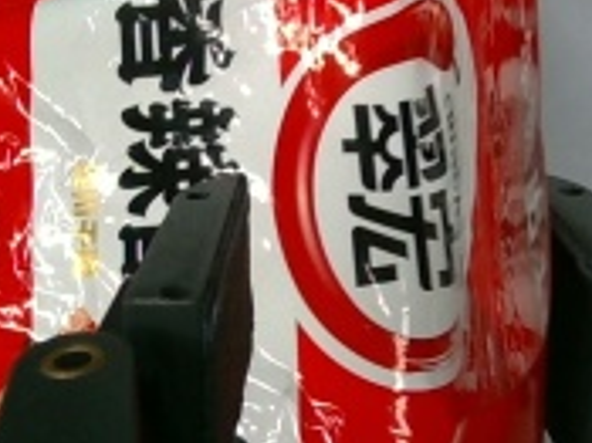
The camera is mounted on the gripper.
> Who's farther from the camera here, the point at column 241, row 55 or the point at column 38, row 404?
the point at column 241, row 55
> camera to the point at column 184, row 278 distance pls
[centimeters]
7.9 centimeters
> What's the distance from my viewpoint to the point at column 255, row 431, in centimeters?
14.4 centimeters
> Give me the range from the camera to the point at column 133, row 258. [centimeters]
16.2 centimeters
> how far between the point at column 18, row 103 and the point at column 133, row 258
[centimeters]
4.7 centimeters
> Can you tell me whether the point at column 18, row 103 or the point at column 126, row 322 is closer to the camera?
the point at column 126, row 322
